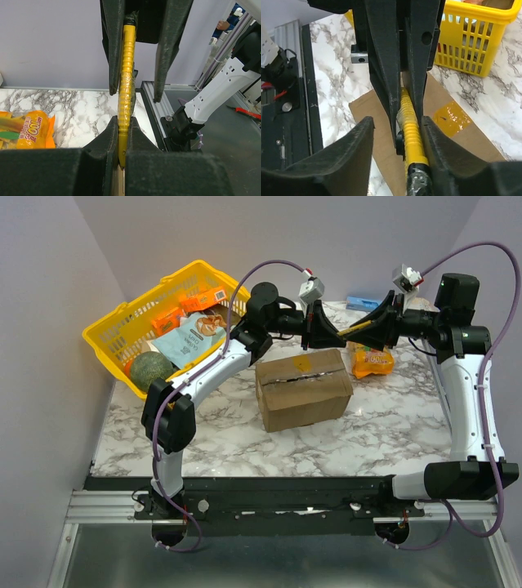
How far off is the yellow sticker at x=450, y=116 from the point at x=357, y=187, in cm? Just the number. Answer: 28.4
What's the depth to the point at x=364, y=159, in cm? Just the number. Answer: 11.7
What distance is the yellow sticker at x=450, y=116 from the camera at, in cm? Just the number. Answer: 36.6
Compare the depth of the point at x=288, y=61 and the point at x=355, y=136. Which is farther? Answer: point at x=288, y=61
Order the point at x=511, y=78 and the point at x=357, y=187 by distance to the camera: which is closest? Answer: point at x=357, y=187
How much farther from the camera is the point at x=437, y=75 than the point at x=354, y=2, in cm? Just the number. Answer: 45.7
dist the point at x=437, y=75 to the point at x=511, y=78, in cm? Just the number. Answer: 18.7
